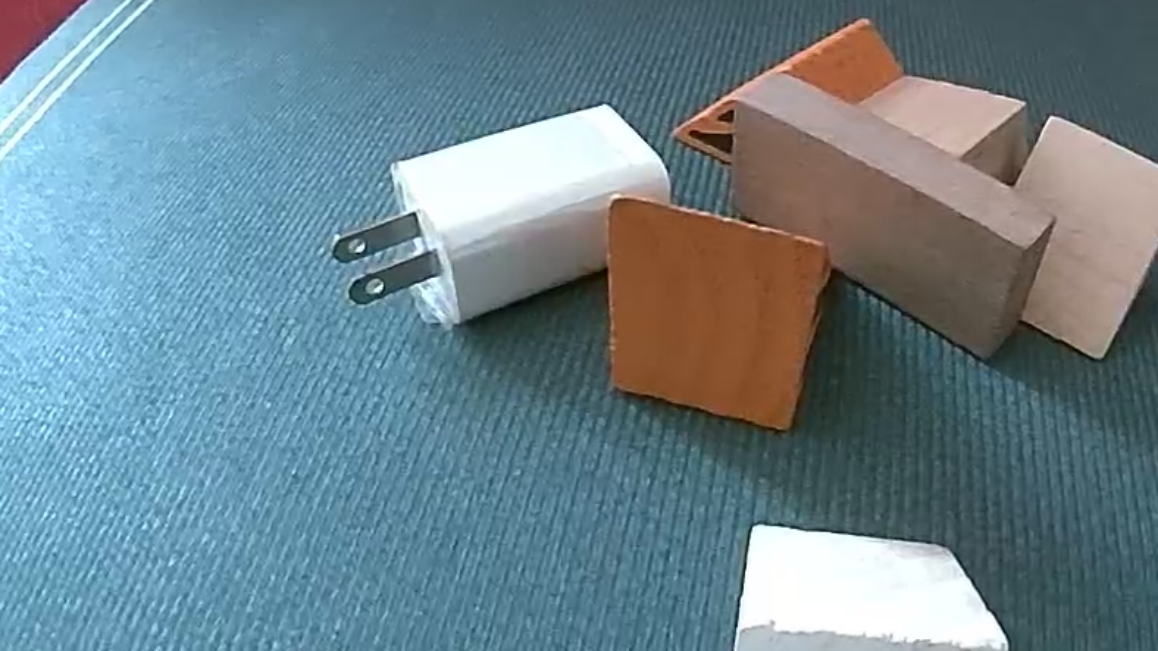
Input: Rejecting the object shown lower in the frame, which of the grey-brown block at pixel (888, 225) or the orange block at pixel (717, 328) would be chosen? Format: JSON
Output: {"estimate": "the grey-brown block"}
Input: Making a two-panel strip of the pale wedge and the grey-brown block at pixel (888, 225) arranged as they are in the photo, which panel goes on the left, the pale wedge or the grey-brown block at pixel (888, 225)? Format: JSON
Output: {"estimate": "the grey-brown block"}
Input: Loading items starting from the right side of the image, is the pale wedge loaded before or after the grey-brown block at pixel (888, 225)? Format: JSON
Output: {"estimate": "before"}
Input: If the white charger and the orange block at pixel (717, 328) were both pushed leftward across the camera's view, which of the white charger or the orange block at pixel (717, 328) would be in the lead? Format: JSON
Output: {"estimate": "the white charger"}
